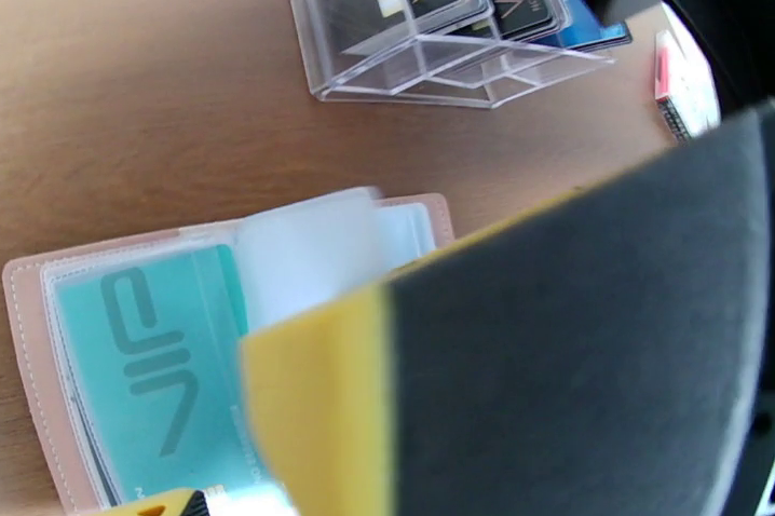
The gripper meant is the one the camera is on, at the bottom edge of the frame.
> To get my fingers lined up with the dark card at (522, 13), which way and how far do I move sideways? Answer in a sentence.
The lateral offset of the dark card at (522, 13) from the gripper fingertips is 6.7 centimetres right.
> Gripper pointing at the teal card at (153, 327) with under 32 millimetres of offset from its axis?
No
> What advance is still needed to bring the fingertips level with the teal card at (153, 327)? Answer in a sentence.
Along the tool axis, the teal card at (153, 327) sits beyond the tool tip by 5.2 centimetres.
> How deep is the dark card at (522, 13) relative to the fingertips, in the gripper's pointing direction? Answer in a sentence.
Only counting the approach direction, the dark card at (522, 13) is forward of the fingertip plane by 9.8 centimetres.
